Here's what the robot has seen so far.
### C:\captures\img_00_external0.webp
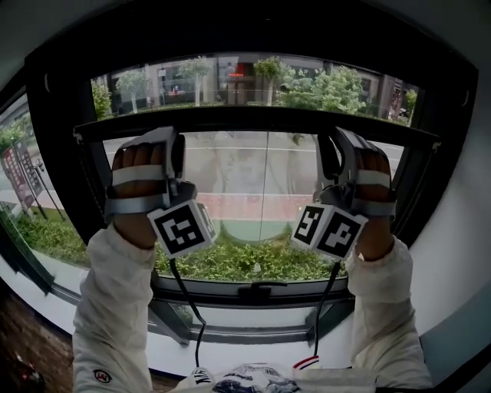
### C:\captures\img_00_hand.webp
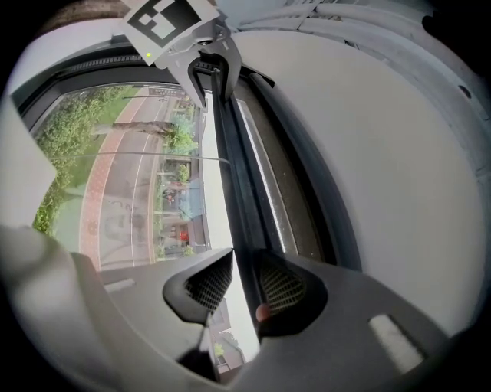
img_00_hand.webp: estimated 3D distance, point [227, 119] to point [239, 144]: 0.046 meters
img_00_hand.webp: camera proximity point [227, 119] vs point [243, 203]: point [243, 203]
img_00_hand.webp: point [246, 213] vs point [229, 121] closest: point [246, 213]
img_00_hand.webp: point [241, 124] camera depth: 0.137 meters
